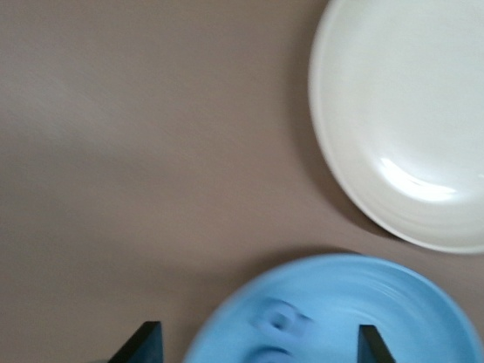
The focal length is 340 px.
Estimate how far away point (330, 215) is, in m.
0.23
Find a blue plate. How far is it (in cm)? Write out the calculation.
Position in the image: (297, 316)
Opposite edges: (197, 336), (477, 336)
Apparent size = 477 - 197 = 280 px
Real size ≈ 17.9 cm
Depth = focal length * real size / apparent size = 340 * 17.9 / 280 = 21.7 cm
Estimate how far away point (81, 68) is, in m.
0.20
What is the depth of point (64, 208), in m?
0.20
